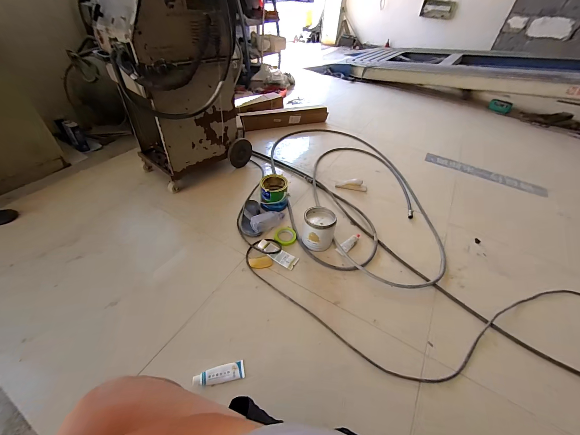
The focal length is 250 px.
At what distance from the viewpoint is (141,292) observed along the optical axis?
1.25 meters

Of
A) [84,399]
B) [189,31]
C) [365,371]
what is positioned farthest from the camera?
[189,31]

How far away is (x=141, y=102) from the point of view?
1187 mm

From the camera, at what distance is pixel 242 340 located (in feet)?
2.93

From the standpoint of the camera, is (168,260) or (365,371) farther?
(168,260)

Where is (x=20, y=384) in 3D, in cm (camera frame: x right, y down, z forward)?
(-91.7, 56.7, 84.8)

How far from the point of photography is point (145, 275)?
4.610 ft

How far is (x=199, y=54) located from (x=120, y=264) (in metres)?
1.12

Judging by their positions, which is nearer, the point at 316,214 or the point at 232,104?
the point at 316,214

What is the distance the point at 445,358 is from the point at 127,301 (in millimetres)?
1362

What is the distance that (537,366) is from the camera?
2.862 ft

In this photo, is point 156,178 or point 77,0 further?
point 77,0

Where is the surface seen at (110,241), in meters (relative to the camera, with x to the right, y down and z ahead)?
(-0.909, 0.119, 1.265)

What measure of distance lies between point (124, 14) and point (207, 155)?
0.70 metres

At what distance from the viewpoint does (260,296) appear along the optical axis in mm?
1021

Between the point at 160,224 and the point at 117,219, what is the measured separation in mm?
236

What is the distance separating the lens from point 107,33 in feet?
3.67

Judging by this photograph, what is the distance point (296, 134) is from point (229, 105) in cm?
78.4

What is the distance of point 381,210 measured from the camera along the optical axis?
58.48 inches

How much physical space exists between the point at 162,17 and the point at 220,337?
1.30m

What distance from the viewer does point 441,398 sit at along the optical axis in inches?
32.00

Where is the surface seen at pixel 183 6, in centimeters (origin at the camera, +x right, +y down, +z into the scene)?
(-45.9, -91.1, 107.6)

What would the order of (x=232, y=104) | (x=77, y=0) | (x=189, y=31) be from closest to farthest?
(x=189, y=31), (x=232, y=104), (x=77, y=0)
